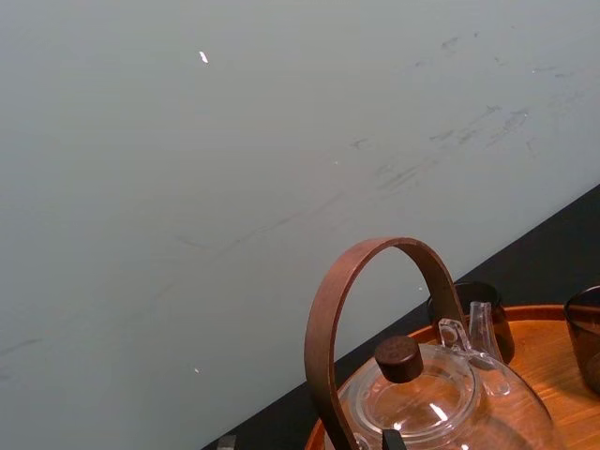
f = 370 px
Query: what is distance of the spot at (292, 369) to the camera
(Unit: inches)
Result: Around 17.7 in.
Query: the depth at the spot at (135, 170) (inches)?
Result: Around 13.9 in.
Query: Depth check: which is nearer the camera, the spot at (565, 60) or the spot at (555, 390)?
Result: The spot at (555, 390).
